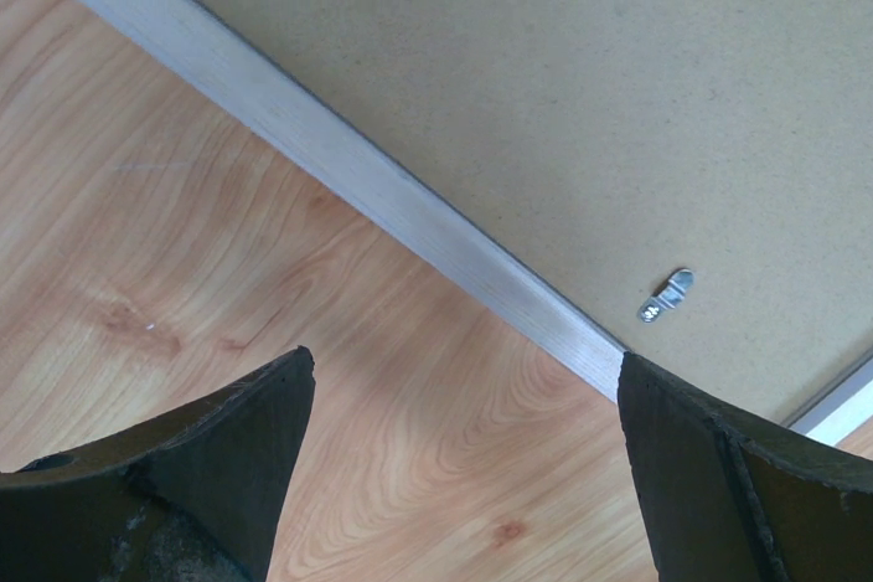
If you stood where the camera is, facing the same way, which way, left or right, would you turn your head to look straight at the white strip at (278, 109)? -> left
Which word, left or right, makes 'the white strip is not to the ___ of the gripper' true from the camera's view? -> right
